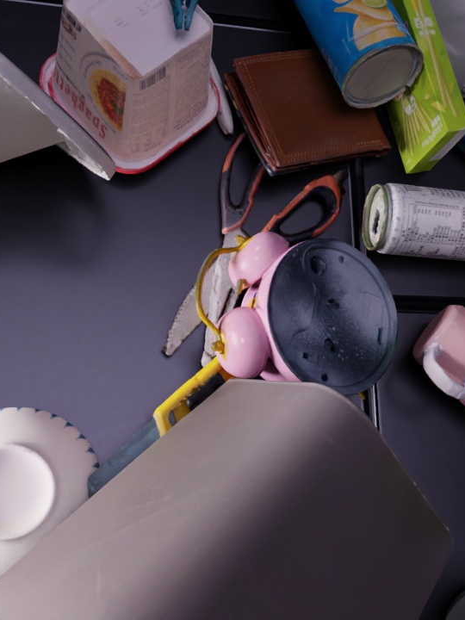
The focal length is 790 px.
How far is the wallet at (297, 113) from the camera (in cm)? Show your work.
Endpoints: (224, 77), (390, 148)
Real size ≈ 14.9 cm
Size in the image = √((390 - 224)² + (148 - 77)²) = 181 px
Depth = focal length × real size / size in the image = 790 × 14.9 / 181 = 65.0 cm
